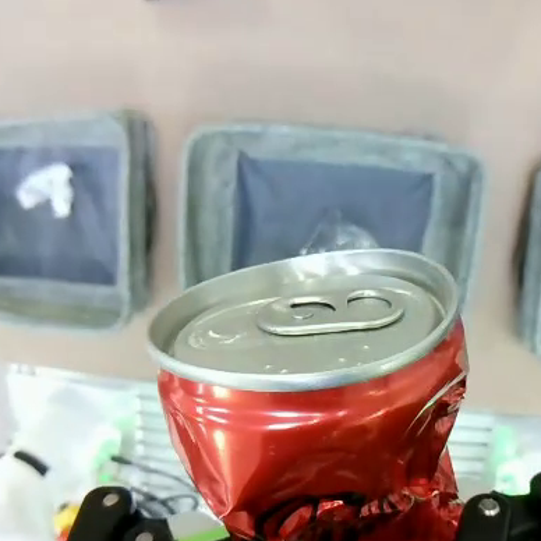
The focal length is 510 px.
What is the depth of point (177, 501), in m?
0.833
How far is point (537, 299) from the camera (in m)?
0.505
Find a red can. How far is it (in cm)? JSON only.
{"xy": [313, 377], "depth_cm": 10.0}
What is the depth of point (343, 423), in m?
0.101
